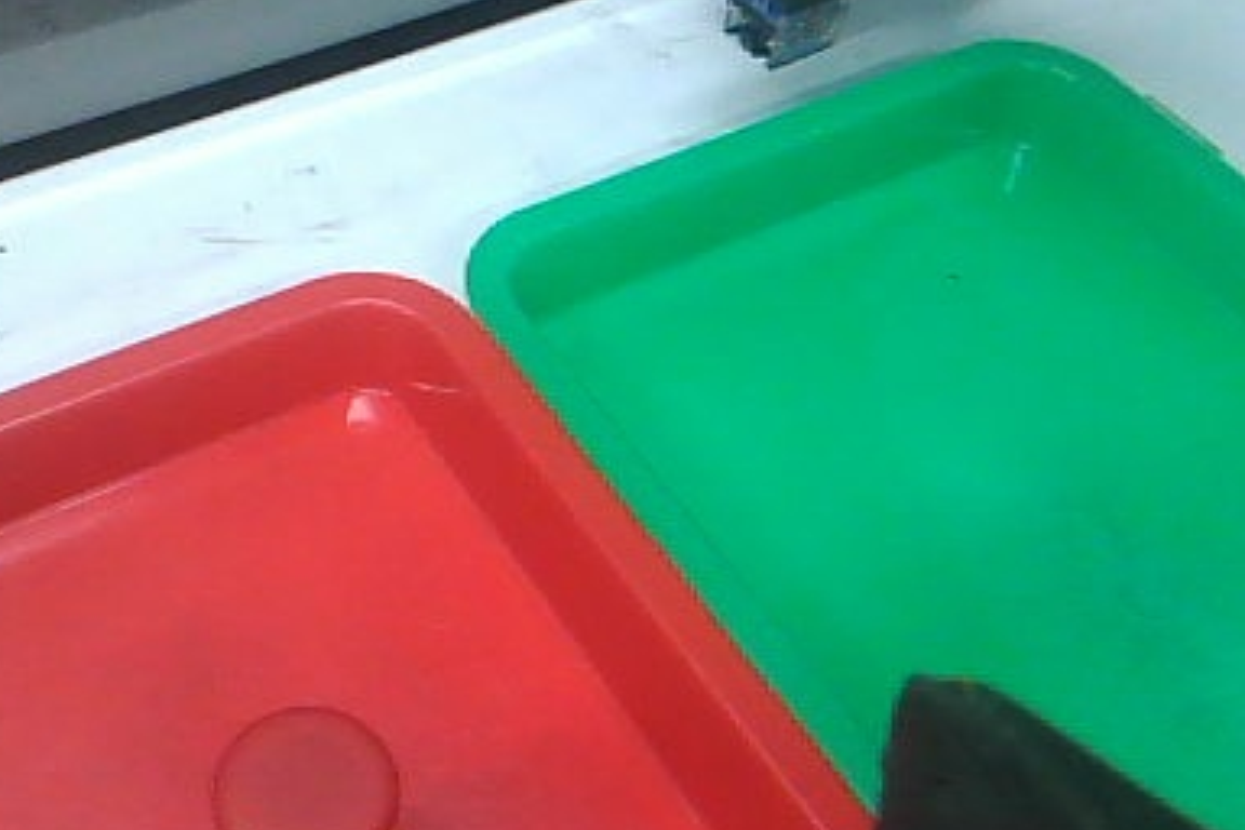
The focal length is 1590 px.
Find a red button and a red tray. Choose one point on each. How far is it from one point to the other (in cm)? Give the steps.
Red button: pixel (306, 786), depth ≈ 32.1 cm
Red tray: pixel (299, 500), depth ≈ 46.0 cm
Gap across the image ≈ 5.1 cm
Depth gap = 46.0 - 32.1 = 13.9 cm
Total distance = sqrt(gap across the image^2 + depth gap^2) = sqrt(5.1^2 + 13.9^2) = 14.8 cm
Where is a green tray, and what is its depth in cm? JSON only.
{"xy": [971, 380], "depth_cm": 50.1}
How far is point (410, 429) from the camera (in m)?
0.479
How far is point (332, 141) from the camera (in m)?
0.563
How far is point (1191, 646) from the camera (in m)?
0.442
